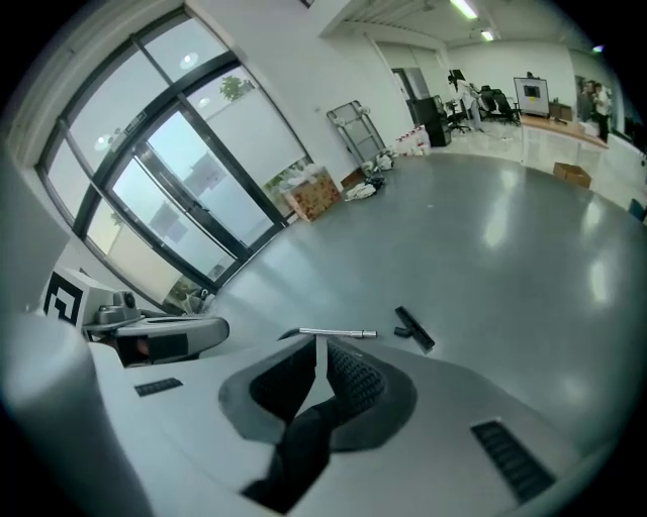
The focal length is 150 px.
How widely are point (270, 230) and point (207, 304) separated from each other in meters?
1.541

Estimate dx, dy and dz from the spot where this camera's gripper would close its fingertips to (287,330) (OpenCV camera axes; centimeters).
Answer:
(-23.3, 45.0, 94.3)

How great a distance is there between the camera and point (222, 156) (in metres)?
1.557

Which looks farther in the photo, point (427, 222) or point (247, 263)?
point (247, 263)

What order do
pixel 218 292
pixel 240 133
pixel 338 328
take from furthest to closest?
pixel 218 292, pixel 240 133, pixel 338 328

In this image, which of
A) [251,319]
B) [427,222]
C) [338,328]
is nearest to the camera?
[338,328]

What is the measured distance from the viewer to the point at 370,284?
0.954m

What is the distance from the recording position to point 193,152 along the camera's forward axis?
4.496ft

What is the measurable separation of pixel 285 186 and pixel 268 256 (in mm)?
977

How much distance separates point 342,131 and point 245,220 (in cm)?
188.0

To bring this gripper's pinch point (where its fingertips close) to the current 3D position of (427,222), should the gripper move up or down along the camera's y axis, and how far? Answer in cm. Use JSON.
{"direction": "up", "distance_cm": 34.8}

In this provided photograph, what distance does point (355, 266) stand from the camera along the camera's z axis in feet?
3.686

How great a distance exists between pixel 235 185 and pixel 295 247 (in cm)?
123.2

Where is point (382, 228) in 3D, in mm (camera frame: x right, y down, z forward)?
(522, -277, 1229)

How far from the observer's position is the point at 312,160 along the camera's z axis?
2057 mm

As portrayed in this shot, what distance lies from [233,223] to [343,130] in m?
2.042

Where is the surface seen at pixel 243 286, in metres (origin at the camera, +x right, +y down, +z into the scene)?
(-0.999, 0.320, 1.850)

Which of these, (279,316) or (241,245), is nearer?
(279,316)

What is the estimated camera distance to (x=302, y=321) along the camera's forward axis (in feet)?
3.401

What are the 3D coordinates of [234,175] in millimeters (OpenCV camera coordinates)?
(-1152, -1151, 1732)

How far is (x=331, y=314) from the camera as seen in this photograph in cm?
96.1

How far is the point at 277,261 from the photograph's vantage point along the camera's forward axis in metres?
1.793

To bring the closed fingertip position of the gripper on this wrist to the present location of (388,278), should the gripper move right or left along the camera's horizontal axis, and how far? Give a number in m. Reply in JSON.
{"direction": "right", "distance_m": 0.432}

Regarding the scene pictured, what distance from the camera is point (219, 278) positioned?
2.169 metres

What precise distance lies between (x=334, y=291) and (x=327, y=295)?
59mm

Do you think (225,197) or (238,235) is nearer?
(225,197)

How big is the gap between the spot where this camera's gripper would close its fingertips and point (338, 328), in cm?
84.4
